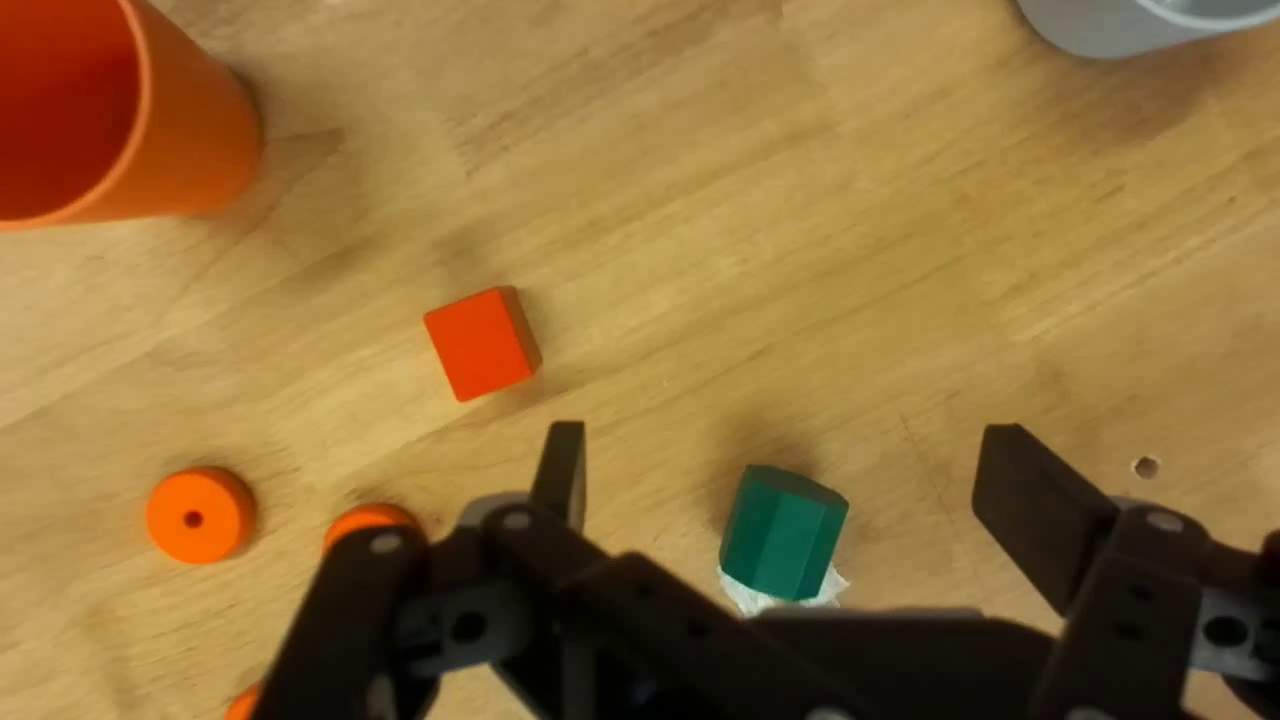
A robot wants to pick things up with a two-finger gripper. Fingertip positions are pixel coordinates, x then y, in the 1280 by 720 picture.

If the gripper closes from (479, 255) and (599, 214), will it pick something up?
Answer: No

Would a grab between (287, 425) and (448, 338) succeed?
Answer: No

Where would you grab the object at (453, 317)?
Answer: [[427, 363], [555, 315]]

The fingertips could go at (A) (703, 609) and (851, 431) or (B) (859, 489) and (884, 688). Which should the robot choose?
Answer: A

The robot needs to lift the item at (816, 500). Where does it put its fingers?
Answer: [[699, 496], [844, 542]]

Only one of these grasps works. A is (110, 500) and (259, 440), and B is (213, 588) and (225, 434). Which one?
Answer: B

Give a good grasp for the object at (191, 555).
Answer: [[163, 446], [251, 576]]

